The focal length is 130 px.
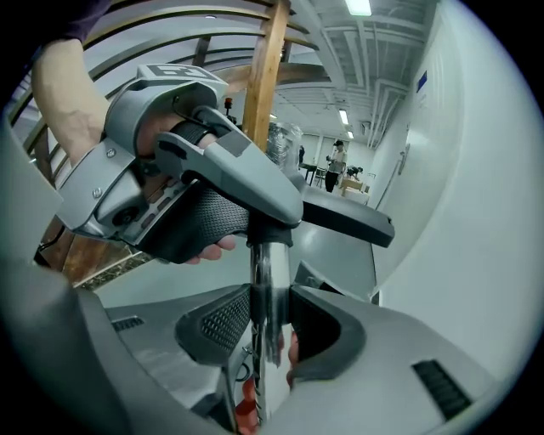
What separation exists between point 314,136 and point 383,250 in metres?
6.950

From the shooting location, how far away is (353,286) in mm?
767

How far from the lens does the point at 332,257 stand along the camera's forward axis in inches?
41.54

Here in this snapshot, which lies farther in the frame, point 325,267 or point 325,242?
point 325,242

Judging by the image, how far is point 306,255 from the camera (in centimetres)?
108.0

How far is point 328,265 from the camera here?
966mm

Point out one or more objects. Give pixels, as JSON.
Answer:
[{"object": "shiny metal tube", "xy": [264, 289]}]

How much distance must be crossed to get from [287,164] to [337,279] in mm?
1453

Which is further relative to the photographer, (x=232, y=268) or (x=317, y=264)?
(x=317, y=264)

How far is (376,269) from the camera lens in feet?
2.746

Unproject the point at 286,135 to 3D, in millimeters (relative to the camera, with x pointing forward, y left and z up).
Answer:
(1351, -172, 1011)

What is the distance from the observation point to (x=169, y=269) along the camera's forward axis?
0.736 m

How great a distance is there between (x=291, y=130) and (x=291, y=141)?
0.450 feet

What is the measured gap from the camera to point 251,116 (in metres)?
0.812

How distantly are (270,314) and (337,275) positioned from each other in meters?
1.001

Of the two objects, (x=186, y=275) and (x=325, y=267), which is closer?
(x=186, y=275)

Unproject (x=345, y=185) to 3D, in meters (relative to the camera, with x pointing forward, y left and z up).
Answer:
(4.313, -2.778, 1.298)

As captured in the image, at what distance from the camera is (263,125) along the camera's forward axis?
34.38 inches
